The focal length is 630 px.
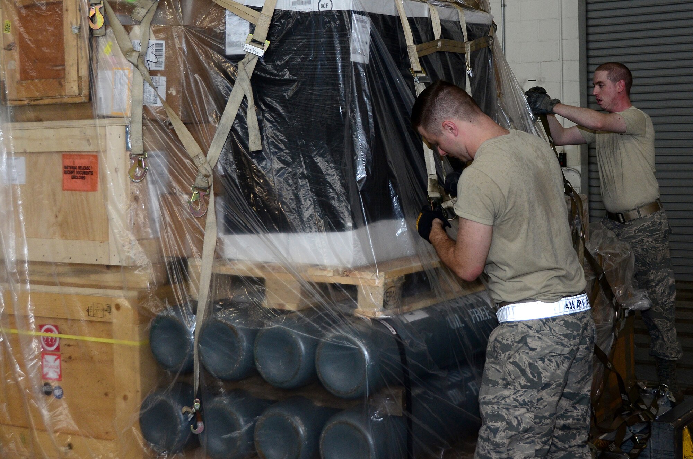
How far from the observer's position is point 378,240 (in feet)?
7.70

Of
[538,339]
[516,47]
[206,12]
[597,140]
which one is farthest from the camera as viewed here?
[516,47]

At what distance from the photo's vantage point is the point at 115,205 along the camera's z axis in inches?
97.9

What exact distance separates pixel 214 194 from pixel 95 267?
0.64 meters

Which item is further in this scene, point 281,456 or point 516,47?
point 516,47

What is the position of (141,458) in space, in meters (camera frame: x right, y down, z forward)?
(-0.82, 0.91, 2.50)

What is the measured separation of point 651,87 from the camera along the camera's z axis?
20.7 feet

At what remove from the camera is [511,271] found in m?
2.12

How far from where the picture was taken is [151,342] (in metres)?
2.46

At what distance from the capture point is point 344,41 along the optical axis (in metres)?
2.24

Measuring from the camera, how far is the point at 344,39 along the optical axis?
2240 millimetres

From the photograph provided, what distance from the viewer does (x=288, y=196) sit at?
7.86 ft

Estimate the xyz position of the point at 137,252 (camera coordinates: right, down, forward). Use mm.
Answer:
(-822, 91, 2471)

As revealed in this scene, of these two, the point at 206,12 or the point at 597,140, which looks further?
the point at 597,140

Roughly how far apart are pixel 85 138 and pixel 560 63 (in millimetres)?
5047

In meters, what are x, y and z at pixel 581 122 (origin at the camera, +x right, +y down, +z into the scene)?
(1.27, -0.58, 3.40)

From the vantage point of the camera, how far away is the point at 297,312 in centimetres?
228

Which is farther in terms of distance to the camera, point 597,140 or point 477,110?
point 597,140

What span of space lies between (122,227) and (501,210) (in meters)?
1.45

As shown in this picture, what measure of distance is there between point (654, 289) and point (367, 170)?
7.97 ft

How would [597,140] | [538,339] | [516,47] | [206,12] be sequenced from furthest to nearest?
[516,47]
[597,140]
[206,12]
[538,339]

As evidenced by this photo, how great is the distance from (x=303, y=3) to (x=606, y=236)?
2284mm

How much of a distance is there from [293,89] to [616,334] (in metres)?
2.13
